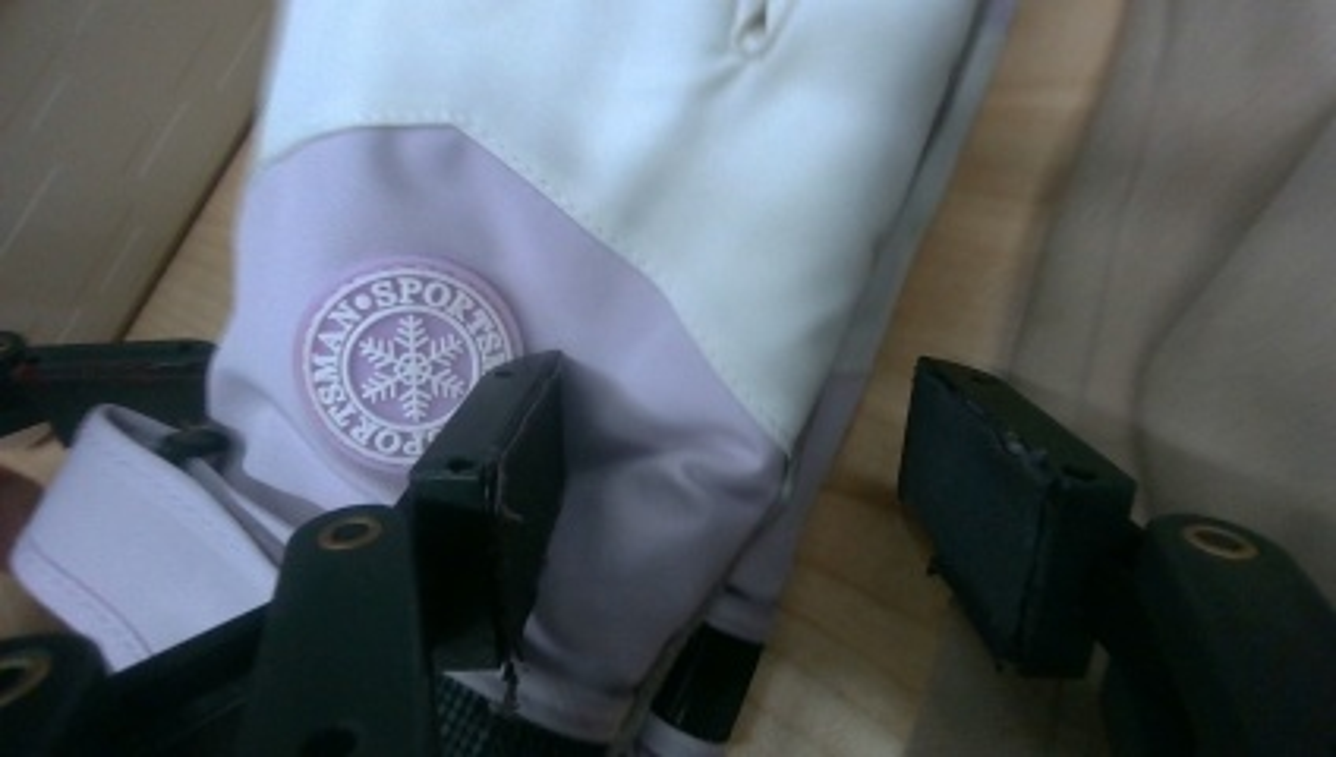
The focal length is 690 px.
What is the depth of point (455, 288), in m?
0.097
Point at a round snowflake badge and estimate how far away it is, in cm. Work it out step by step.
Position in the image: (411, 332)
Edge pixels: (325, 426), (470, 276)
Size in pixels = √((470 - 325)² + (426 - 276)²) = 209 px
Actual size ≈ 3.0 cm
Depth = focal length · actual size / size in pixels = 690 · 3.0 / 209 = 9.9 cm
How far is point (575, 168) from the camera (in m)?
0.095
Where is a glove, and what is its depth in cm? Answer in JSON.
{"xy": [590, 181], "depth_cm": 9.5}
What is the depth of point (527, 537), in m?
0.079
